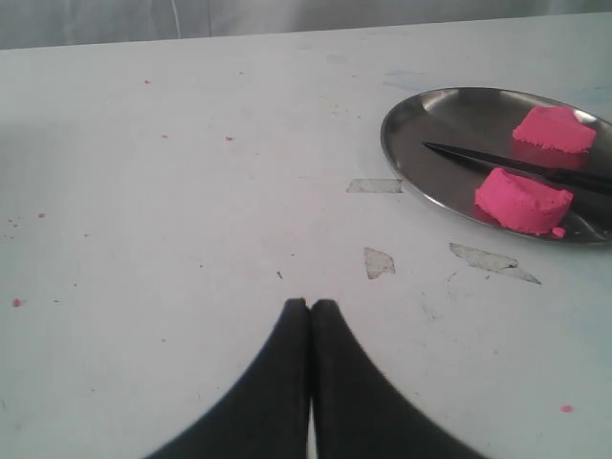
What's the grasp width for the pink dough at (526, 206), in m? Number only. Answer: 0.044
